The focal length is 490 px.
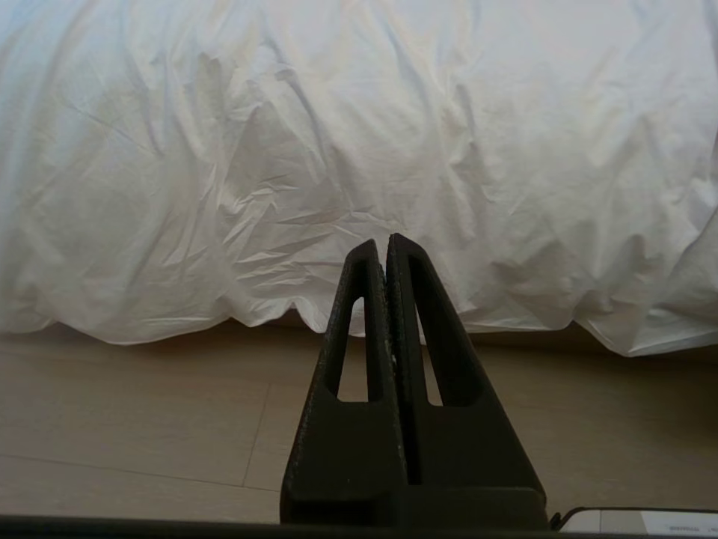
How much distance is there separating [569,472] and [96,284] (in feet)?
2.623

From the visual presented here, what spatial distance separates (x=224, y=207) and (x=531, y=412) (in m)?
0.635

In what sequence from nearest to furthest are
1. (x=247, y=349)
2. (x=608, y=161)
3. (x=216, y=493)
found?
(x=608, y=161) < (x=216, y=493) < (x=247, y=349)

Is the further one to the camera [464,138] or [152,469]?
[152,469]

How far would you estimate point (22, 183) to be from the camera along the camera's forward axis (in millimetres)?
642

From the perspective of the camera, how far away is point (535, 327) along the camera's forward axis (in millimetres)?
707

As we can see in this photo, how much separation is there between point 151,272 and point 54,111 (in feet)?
0.784

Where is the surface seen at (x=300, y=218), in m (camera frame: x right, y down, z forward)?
(-0.076, -0.066, 0.632)

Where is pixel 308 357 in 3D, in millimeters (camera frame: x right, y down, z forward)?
(-98, 170, 947)

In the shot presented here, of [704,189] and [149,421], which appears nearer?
[704,189]

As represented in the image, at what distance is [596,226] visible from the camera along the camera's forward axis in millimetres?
564

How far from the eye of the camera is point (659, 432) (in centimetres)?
84.8

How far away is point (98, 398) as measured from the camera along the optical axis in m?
0.894

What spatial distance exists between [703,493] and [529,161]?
0.633 metres

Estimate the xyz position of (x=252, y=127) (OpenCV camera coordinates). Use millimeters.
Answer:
(-129, -171, 590)

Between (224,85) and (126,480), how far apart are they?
0.645 m

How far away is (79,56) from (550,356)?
91.3 cm

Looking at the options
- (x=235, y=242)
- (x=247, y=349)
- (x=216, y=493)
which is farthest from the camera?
(x=247, y=349)

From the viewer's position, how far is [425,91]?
1.825ft

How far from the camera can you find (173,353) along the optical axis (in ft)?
3.150

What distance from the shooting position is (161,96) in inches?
23.37

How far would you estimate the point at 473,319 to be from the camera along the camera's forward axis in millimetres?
695

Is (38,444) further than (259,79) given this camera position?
Yes
